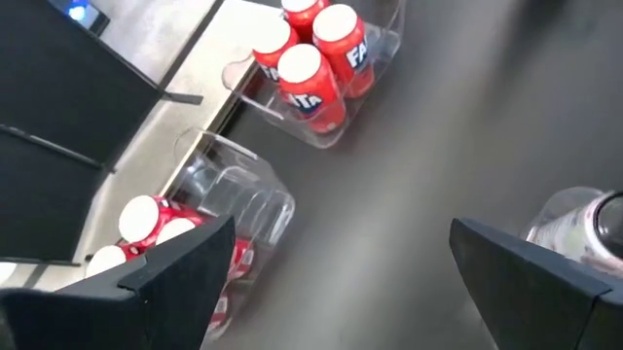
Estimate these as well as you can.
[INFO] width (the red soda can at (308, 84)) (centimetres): 6.7
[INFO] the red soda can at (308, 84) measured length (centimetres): 12.7
